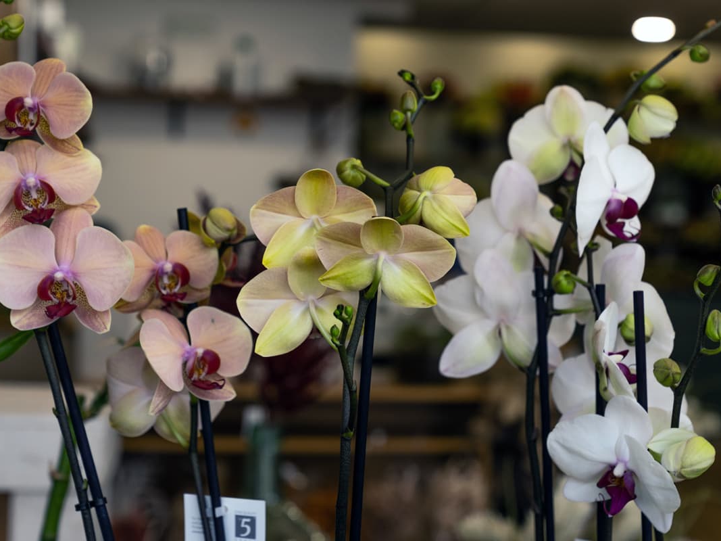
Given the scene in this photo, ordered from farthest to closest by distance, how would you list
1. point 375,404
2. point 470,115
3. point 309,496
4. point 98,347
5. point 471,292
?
point 470,115 → point 98,347 → point 375,404 → point 309,496 → point 471,292

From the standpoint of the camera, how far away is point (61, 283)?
420 mm

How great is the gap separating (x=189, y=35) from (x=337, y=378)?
3773 mm

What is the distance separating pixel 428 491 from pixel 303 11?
3.88 m

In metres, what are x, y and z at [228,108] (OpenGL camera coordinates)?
(-0.76, 0.93, -4.79)

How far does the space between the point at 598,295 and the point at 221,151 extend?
449 centimetres

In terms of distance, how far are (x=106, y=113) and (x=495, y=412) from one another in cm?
322

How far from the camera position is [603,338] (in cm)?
41

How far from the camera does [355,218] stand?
0.42 m

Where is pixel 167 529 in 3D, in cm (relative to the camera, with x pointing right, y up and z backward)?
(-38, -51, -165)

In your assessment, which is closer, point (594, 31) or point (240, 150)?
point (240, 150)

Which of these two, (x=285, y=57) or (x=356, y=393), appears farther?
(x=285, y=57)

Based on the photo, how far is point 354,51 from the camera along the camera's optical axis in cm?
484

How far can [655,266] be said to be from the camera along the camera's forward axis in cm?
587

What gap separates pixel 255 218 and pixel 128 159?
4.56 metres

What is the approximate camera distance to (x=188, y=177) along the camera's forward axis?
4.77m

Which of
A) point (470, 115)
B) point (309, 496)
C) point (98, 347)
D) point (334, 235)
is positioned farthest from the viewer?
point (470, 115)

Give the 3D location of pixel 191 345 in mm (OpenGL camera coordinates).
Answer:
(-90, -40, -445)

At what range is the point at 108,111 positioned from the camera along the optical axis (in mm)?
4718

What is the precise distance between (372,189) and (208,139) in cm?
101

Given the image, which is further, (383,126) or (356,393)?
(383,126)

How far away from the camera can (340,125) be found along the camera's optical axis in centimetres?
489

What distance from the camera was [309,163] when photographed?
483 cm
